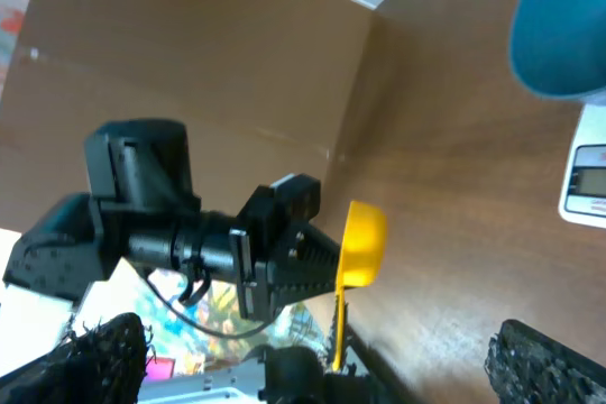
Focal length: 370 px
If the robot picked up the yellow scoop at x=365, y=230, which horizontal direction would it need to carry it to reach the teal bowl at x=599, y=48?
right
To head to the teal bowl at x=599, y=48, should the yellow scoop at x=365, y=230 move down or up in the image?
up
